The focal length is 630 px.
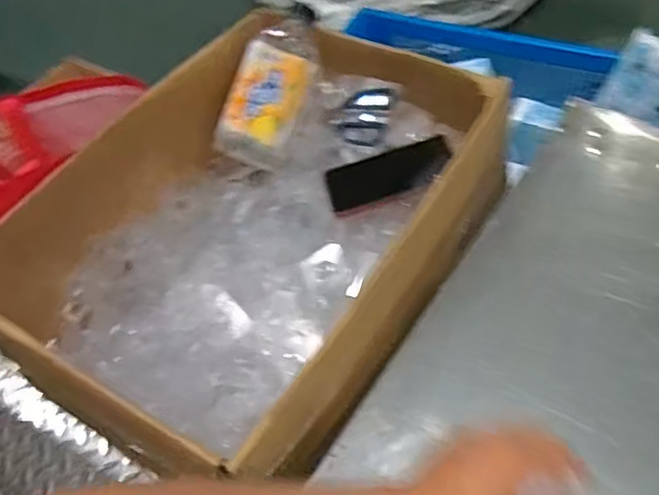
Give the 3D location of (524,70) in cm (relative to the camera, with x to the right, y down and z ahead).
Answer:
(44.6, -40.5, 142.4)

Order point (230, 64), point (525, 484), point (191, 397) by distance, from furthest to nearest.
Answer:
point (230, 64)
point (191, 397)
point (525, 484)

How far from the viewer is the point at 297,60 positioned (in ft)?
2.64

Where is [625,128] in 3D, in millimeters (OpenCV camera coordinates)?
(378, -152, 787)

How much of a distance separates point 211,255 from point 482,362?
33.9 centimetres

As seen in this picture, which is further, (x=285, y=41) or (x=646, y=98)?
(x=646, y=98)

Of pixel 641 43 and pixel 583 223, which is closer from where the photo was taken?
pixel 583 223

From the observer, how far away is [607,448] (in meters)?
0.56

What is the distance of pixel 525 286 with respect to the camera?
652mm

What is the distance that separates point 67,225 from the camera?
0.74 m

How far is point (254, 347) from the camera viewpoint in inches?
28.23

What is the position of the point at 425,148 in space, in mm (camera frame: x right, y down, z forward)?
(124, -126, 805)

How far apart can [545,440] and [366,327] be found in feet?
0.78

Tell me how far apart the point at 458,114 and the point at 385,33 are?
67.9 centimetres

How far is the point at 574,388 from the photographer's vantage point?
59.2 centimetres

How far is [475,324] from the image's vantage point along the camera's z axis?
63.4 centimetres

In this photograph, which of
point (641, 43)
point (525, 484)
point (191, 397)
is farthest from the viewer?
point (641, 43)

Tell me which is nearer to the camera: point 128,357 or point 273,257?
point 128,357

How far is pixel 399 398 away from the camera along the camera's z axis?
1.940 feet

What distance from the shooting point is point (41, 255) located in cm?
72.2

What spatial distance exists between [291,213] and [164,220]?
0.17 metres

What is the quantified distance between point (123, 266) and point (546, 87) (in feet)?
3.43

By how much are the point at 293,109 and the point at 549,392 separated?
0.47m
